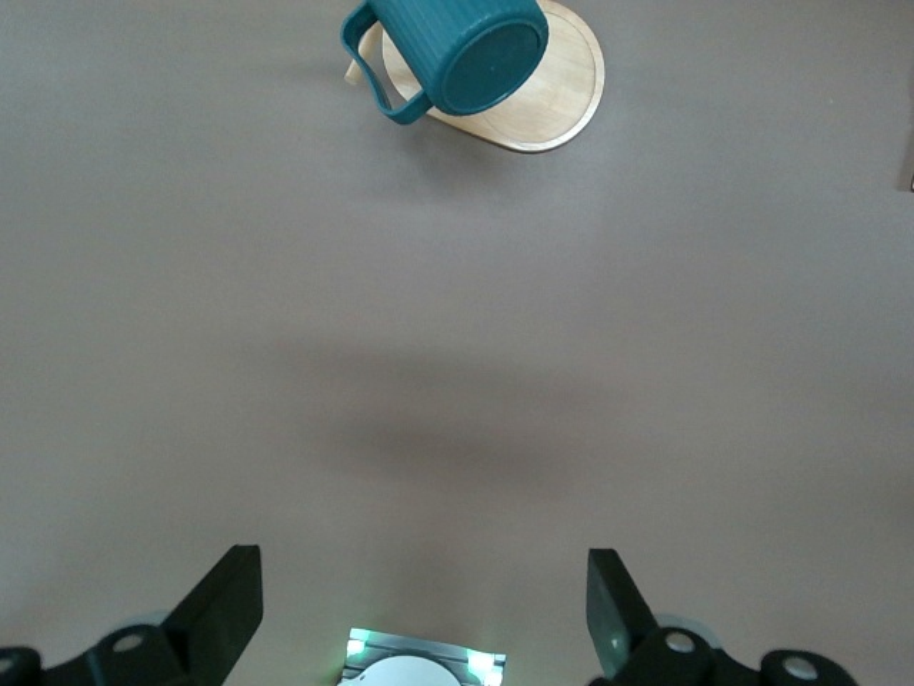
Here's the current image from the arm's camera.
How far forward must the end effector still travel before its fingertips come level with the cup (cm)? The cup: 13.7 centimetres.
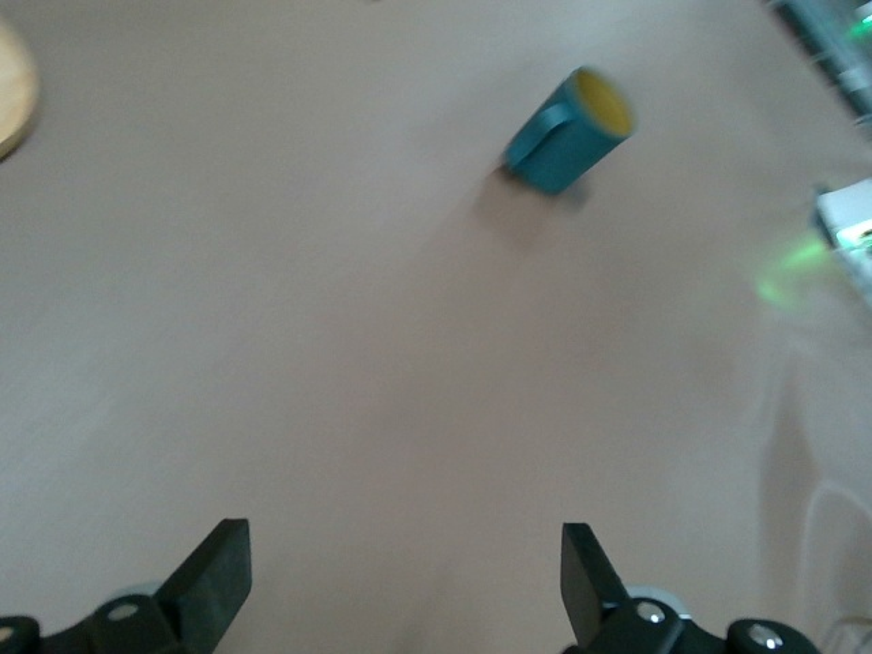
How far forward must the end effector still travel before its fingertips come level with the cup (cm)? The cup: 31.8 centimetres.
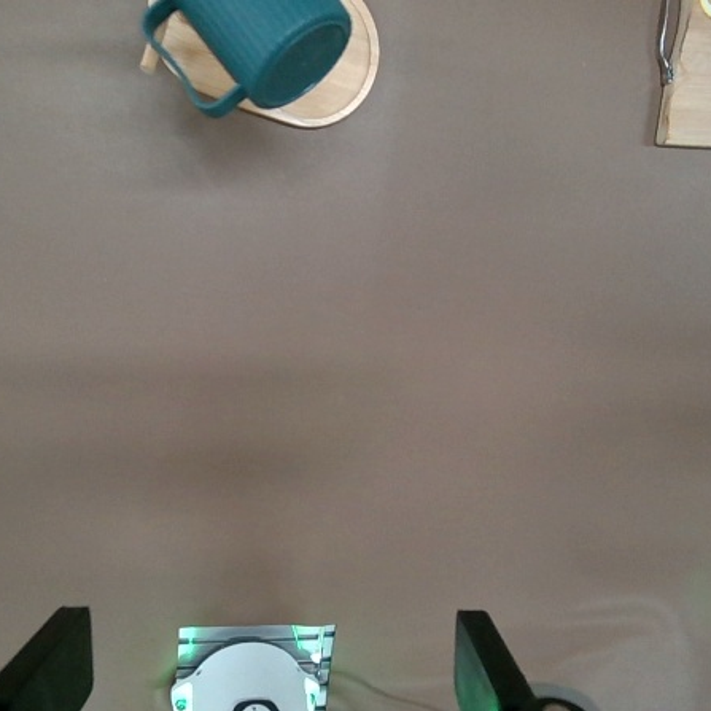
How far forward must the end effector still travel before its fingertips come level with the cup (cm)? The cup: 19.2 centimetres.
